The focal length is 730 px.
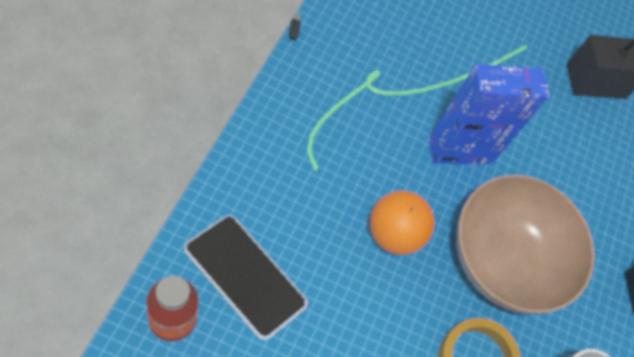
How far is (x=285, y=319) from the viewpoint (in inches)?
32.09

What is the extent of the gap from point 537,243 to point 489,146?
0.466 ft

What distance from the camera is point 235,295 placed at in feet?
2.684

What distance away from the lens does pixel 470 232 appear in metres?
0.896

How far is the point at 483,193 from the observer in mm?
890

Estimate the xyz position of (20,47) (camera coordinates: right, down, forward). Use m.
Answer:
(-0.699, -0.311, 1.892)

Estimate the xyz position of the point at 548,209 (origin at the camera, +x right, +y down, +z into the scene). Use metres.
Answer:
(0.298, 0.040, 0.908)

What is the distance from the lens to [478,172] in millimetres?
953

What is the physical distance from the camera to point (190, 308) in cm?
73.4

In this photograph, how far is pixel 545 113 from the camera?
101.7 cm

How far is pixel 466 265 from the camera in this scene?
2.703 ft

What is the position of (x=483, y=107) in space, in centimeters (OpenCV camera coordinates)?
(19.1, -8.1, 82.1)

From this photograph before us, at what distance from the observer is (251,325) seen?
806mm
